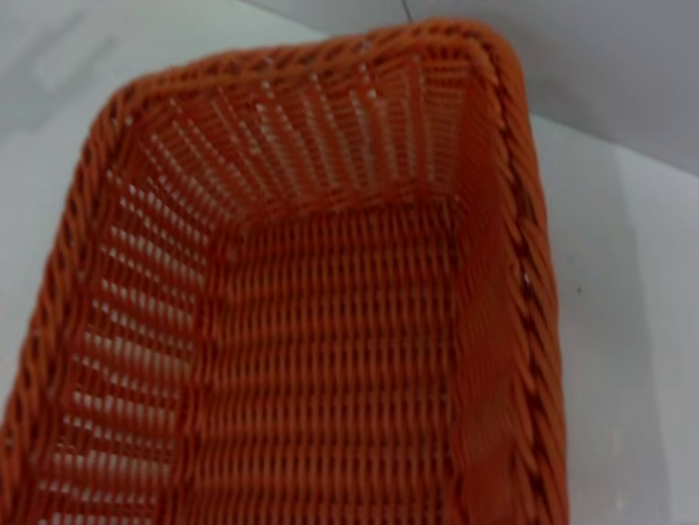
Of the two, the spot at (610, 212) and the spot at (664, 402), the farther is the spot at (610, 212).
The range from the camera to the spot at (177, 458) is 0.320 meters.
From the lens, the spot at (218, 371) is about 0.337 meters away.
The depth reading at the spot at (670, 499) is 0.250 meters.
